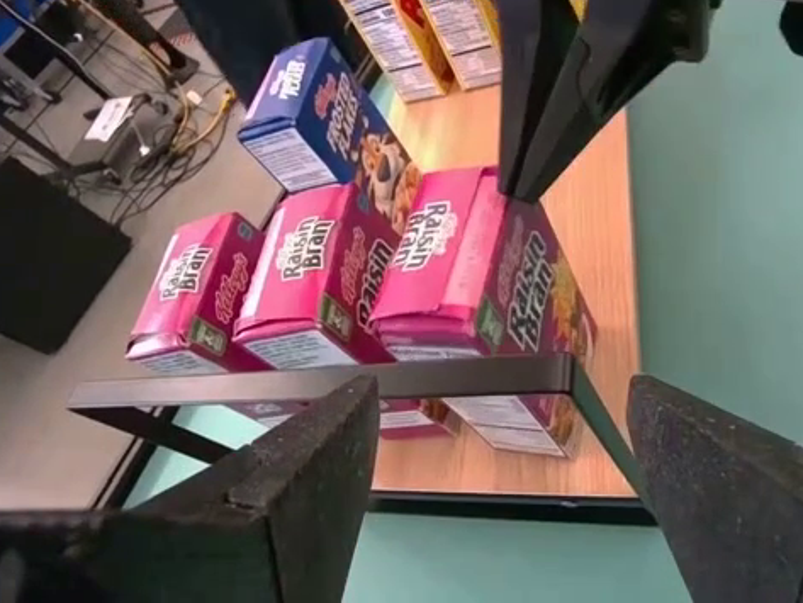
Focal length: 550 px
up/down move to align with the blue box seen at [316, 133] (tool frame) (cm): 4.0 up
sideways offset of the cereal box seen at [481, 298] from fingertips (cm): 0.2 to the left
the yellow box seen at [387, 16] L/R of the gripper: left
the cereal box seen at [481, 298] offset from fingertips along pointing direction (cm): 6.6
left/right shift for the blue box seen at [316, 133] (cm): 8.6 to the left
hand-cam up/down offset from the tool axis to the yellow box seen at [387, 16] (cm): 11.6 up
fingers to the blue box seen at [316, 133] forward along the approach axis (cm): 21.6
